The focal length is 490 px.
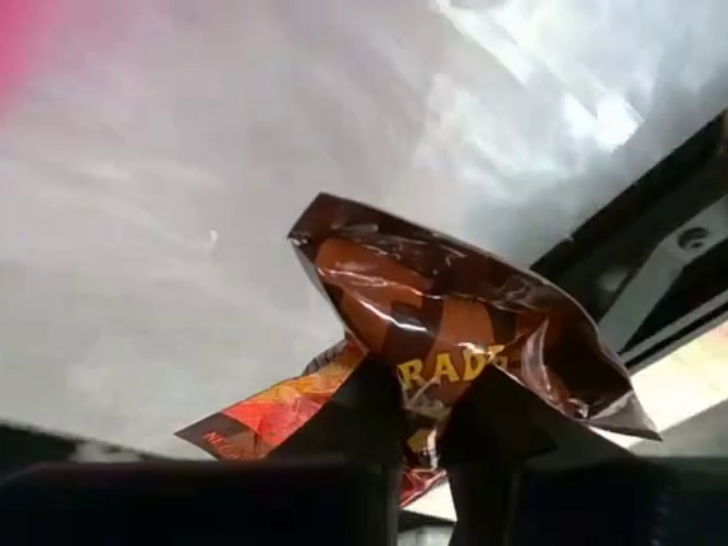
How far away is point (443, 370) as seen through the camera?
0.248ft

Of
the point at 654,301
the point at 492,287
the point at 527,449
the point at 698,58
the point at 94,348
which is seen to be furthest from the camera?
the point at 94,348

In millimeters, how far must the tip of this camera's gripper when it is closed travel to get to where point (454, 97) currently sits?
81

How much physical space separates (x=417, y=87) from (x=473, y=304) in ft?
0.28

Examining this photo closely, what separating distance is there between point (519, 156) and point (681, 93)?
51 millimetres

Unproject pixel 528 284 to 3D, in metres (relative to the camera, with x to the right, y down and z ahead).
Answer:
(0.028, 0.002, 0.084)

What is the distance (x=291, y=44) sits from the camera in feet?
0.44

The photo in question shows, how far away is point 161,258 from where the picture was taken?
0.18 m

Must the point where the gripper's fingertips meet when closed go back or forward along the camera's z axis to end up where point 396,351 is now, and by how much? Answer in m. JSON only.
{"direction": "back", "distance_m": 0.033}

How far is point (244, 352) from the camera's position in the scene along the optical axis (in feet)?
0.73

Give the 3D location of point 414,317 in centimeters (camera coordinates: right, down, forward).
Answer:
(0.8, 0.7, 7.5)

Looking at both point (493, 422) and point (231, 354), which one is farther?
point (231, 354)

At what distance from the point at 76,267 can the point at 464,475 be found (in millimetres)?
163

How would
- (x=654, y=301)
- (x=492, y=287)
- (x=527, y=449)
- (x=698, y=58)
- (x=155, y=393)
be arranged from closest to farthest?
(x=527, y=449)
(x=492, y=287)
(x=698, y=58)
(x=654, y=301)
(x=155, y=393)

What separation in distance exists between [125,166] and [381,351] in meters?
0.12

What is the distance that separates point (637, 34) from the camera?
136mm

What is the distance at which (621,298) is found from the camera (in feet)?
0.56

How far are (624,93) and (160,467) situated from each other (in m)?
0.16

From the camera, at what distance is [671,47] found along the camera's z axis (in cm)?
13.8

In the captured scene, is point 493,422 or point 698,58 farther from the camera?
point 698,58

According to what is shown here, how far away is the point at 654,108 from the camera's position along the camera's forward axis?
0.15 metres

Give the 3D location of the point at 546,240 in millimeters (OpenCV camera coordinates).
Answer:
(70, -12, 186)

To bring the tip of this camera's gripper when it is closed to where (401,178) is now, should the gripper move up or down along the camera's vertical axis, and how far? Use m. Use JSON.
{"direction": "up", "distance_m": 0.050}

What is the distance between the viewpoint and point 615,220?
17.3 centimetres

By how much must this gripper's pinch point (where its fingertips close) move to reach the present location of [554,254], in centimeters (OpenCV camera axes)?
(6.0, -2.6, 8.1)

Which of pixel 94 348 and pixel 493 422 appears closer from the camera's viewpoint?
pixel 493 422

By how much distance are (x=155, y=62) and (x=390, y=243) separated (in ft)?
0.32
